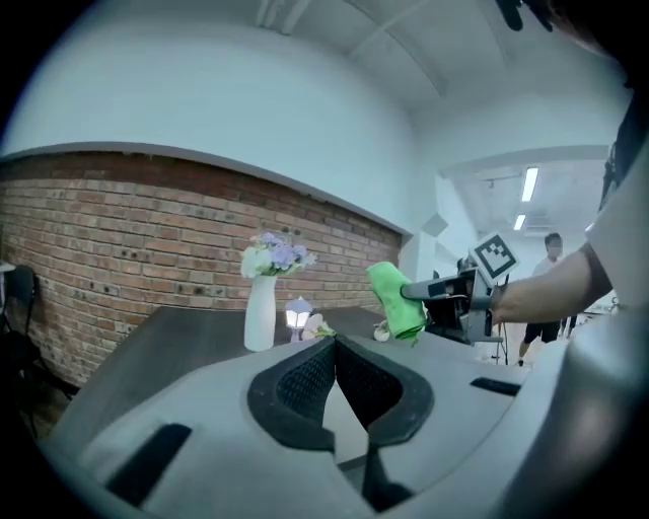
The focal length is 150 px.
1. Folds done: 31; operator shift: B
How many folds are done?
31 folds
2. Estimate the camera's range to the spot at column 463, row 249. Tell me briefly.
The estimated depth of the spot at column 463, row 249 from the camera is 2.325 meters.
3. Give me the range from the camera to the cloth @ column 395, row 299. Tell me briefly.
The z-distance from the camera to the cloth @ column 395, row 299 is 0.257 meters.
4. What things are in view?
Vase of flowers, lantern, cloth, grippers, table, chair, people
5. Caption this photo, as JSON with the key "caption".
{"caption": "A gripper's view of a table by a brick wall, with a hand-held gripper alongside"}
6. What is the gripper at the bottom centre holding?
Nothing
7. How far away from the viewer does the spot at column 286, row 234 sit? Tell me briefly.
The spot at column 286, row 234 has a depth from the camera of 0.802 meters.
